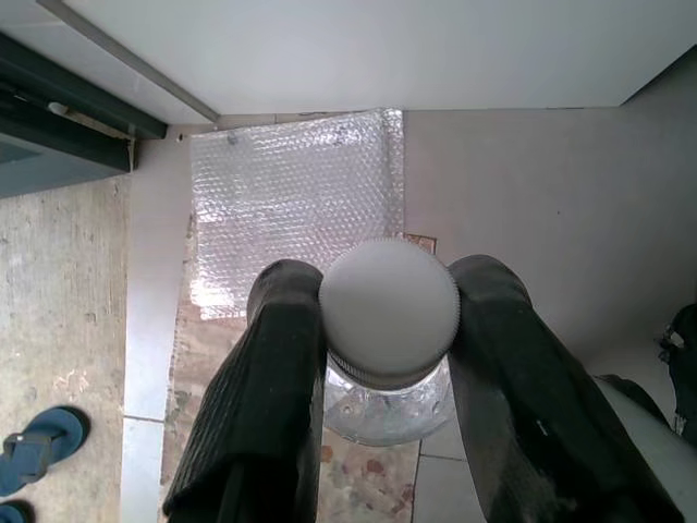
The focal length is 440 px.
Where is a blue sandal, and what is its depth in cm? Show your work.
Location: (59, 430)
Edges: (23, 430), (50, 465)
Size in pixels = sqrt((50 - 23)^2 + (465 - 430)^2) = 44 px
Physical size ≈ 8.1 cm
Distance from the camera = focal length * physical size / size in pixels = 440 * 8.1 / 44 = 81.0 cm
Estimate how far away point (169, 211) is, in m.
0.701
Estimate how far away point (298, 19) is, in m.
0.393
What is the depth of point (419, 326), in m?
0.080
